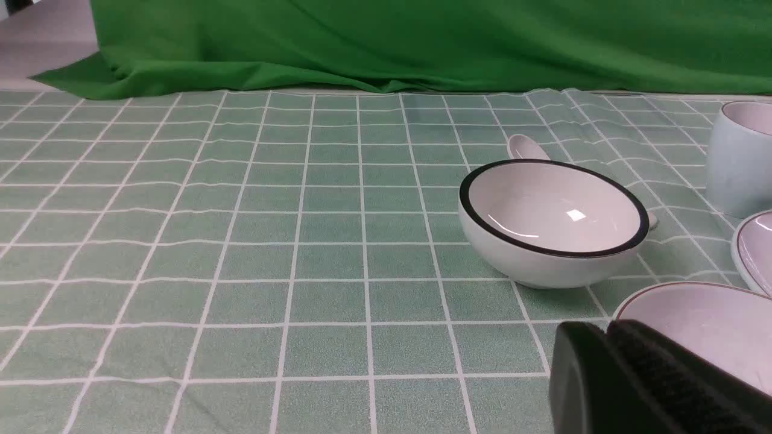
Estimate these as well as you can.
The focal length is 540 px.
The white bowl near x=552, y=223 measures 111 millimetres across.
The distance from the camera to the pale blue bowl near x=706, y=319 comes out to 298 millimetres.
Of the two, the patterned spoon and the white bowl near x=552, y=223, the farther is the patterned spoon.
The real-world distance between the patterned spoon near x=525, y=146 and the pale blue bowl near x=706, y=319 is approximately 229 millimetres.
